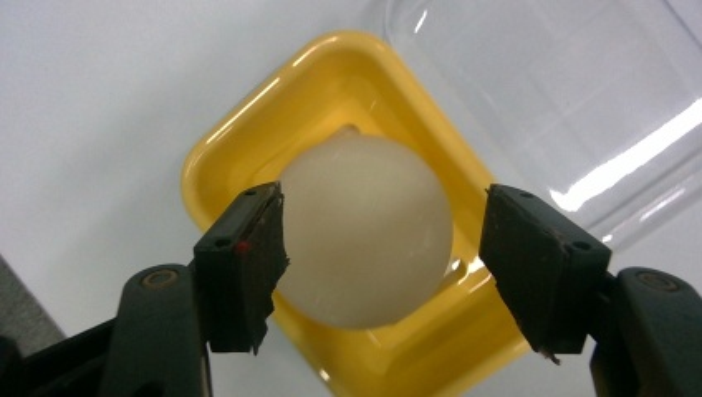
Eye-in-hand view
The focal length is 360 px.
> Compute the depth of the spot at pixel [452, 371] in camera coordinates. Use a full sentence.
The estimated depth of the spot at pixel [452, 371] from the camera is 13.6 cm.
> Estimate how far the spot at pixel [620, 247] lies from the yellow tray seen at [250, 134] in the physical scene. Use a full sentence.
A straight line from the yellow tray seen at [250, 134] to the spot at pixel [620, 247] would be 15.9 cm long.
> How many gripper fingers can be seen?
Two.
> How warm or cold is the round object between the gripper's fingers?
Can't tell from a photo.
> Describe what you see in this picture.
A dark gripper is reaching over a shiny yellow tray, with a smooth, round, off-white object between its fingers. A clear plastic container sits nearby on the pale surface, reflecting bright light.
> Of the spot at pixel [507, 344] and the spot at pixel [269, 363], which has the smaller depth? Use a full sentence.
Of the spot at pixel [507, 344] and the spot at pixel [269, 363], the lower depth value goes to the spot at pixel [507, 344].
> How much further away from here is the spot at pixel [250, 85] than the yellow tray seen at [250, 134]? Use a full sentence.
Along the optical axis, the spot at pixel [250, 85] is offset behind the yellow tray seen at [250, 134] by 2.7 cm.
